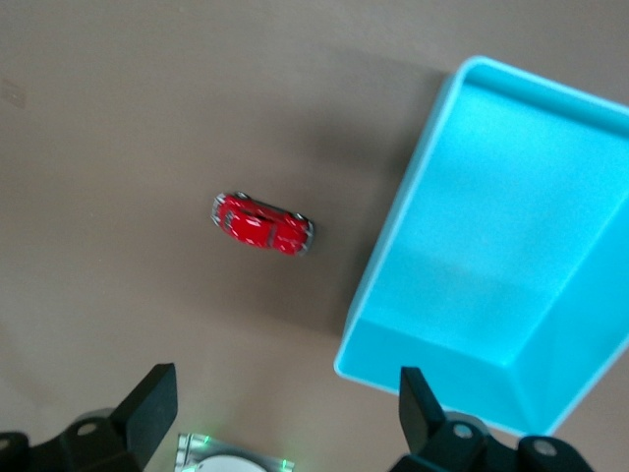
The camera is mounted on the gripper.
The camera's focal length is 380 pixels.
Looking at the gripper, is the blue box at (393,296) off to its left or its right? Right
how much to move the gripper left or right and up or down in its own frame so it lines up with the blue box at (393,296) 10.9 centimeters to the right and 4.9 centimeters down
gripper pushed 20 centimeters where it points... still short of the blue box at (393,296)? Yes
